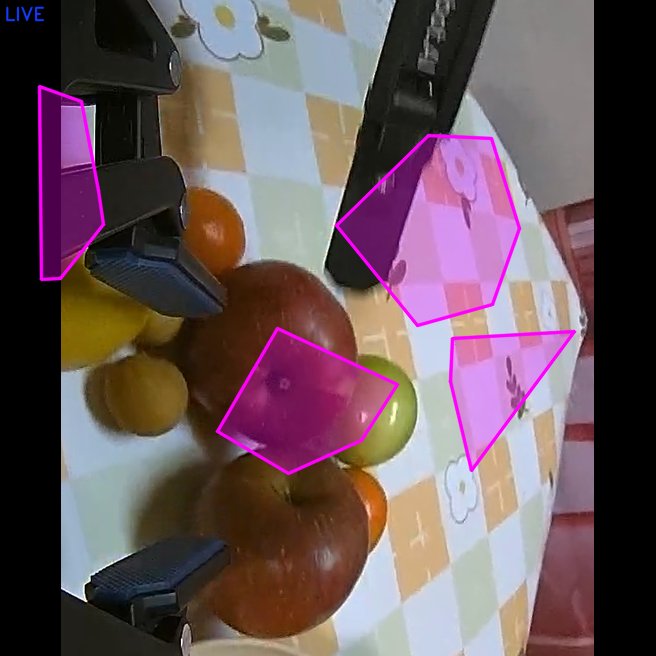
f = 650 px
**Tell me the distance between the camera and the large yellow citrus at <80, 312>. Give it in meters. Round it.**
0.16 metres.

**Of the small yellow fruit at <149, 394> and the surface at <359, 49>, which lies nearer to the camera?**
The small yellow fruit at <149, 394>.

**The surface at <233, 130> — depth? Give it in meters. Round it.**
0.29 metres.

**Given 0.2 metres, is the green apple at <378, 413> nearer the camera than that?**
Nope.

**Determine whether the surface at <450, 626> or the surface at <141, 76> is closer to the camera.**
The surface at <141, 76>.

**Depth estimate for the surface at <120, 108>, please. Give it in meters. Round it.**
0.09 metres.

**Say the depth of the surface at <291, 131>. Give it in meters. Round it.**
0.33 metres.

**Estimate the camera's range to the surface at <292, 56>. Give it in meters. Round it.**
0.34 metres.

